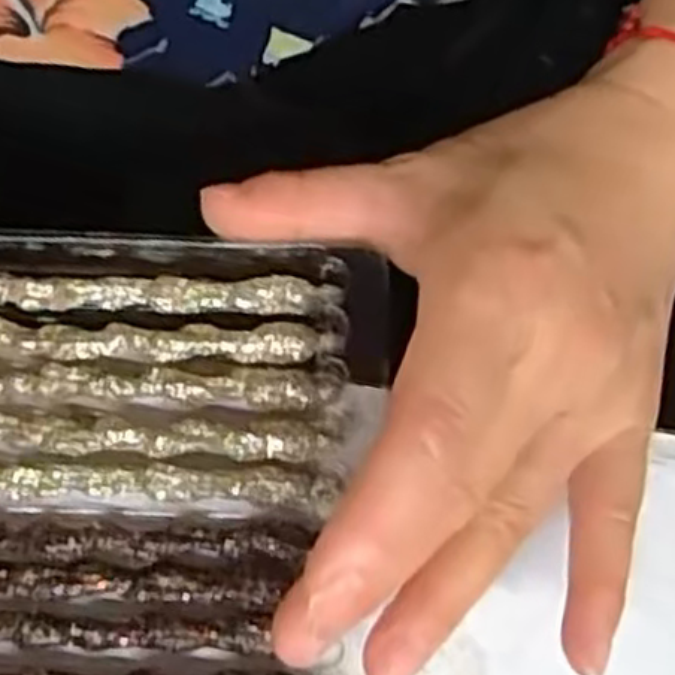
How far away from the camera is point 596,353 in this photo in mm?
253

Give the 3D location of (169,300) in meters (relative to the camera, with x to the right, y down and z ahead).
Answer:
(-0.044, -0.009, 0.275)

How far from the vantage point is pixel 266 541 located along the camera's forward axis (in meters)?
0.261

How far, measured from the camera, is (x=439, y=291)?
0.785 feet

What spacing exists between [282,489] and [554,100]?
0.412 feet

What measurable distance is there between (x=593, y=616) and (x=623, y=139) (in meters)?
0.120

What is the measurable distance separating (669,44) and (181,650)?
0.205 meters

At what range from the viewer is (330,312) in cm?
27.5

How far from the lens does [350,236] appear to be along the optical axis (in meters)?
0.268

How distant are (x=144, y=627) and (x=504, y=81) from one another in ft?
0.902

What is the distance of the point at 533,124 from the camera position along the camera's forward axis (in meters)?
0.274

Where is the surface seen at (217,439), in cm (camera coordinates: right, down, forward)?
(-3.1, 2.6, 26.7)

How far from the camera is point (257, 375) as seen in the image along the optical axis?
269 mm

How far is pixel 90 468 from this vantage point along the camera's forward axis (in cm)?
26.7

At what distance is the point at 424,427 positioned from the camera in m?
0.223

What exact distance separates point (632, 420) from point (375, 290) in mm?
72

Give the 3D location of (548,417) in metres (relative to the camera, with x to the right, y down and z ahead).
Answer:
(0.050, 0.019, 0.248)

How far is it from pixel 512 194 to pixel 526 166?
1.0 cm
